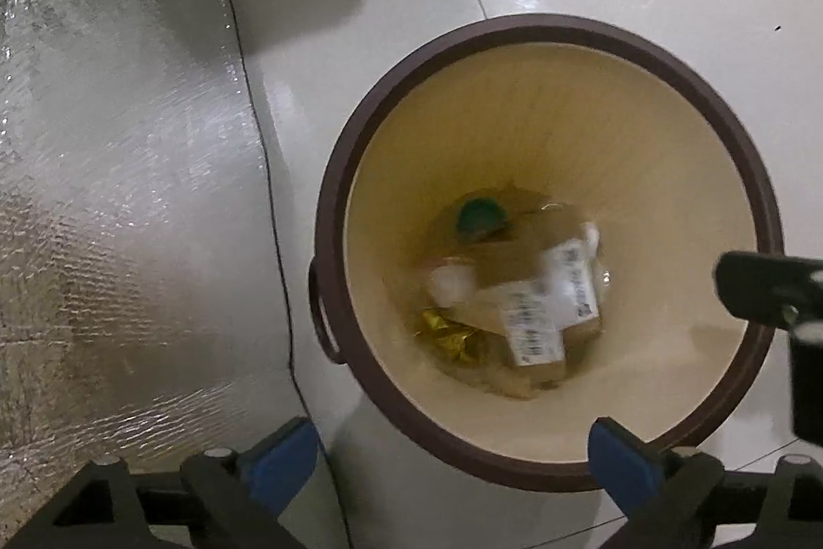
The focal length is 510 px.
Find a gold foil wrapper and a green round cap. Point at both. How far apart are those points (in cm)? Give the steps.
Gold foil wrapper: at (446, 341), depth ≈ 46.5 cm
Green round cap: at (480, 217), depth ≈ 47.6 cm
Offset in the image plane ≈ 11.9 cm
Depth offset = 47.6 − 46.5 = 1.1 cm
Straight-line distance = √(offset in the image plane² + depth offset²) = √(11.9² + 1.1²) = 12.0 cm
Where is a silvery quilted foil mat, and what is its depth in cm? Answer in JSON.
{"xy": [56, 149], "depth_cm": 16.0}
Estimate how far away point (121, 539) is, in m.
0.06
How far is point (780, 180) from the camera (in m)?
0.50
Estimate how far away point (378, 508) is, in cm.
47.8
